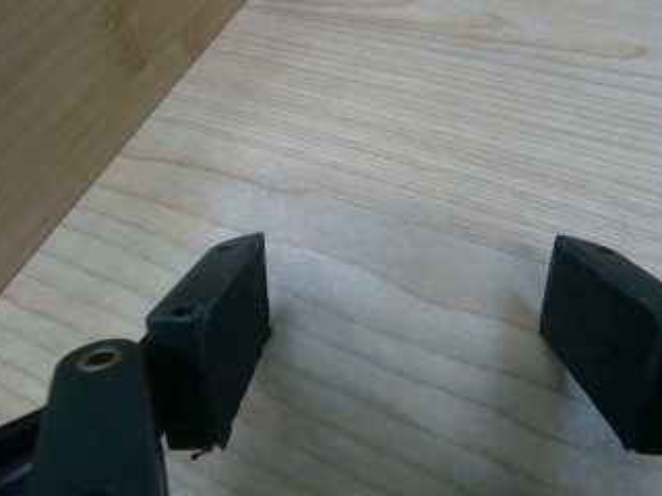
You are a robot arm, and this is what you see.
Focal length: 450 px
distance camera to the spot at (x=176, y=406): 2.6 inches
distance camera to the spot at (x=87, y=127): 4.9 inches
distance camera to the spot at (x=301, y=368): 4.0 inches
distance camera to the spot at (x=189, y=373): 2.5 inches
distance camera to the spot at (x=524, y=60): 5.7 inches
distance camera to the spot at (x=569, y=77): 5.5 inches
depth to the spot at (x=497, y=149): 5.0 inches
